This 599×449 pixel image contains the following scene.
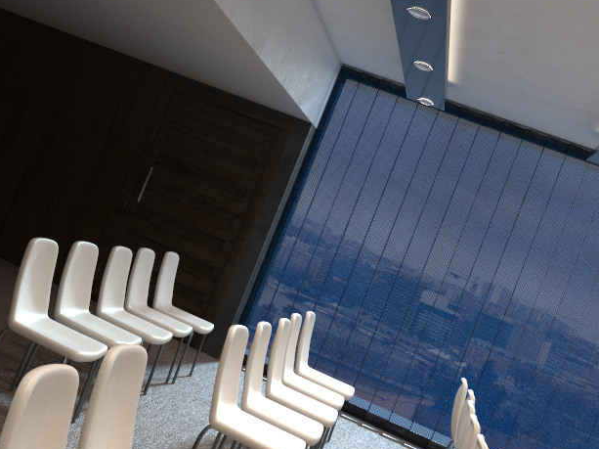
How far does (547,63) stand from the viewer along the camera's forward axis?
19.5 feet

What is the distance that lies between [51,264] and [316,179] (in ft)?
13.7

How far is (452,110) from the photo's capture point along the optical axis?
838cm

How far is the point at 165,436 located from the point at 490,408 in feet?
12.7

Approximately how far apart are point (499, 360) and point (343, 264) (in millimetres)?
1659

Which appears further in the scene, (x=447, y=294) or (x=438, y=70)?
(x=447, y=294)

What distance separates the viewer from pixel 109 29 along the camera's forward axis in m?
7.34

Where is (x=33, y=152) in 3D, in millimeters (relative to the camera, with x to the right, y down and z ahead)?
(-2795, -756, 8785)

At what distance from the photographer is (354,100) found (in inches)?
335

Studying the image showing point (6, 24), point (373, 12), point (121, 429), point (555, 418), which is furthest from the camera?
point (6, 24)

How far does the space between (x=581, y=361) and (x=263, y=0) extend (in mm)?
4646

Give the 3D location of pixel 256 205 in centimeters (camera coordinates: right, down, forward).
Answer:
(-42, -19, 838)

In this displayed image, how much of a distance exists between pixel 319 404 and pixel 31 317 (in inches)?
78.9

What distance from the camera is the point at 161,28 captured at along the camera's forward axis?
20.4 feet

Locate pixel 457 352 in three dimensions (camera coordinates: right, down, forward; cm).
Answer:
(145, 117, 824)

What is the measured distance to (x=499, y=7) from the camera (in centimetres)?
518

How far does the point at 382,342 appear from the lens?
8352 mm

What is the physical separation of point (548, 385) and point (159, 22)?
15.8 ft

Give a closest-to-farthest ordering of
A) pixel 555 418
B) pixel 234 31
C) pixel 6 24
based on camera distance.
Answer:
pixel 234 31, pixel 555 418, pixel 6 24

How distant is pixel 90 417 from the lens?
106 inches

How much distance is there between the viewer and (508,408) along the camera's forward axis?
815 cm

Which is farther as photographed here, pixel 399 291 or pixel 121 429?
pixel 399 291

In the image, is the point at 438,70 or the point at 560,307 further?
the point at 560,307
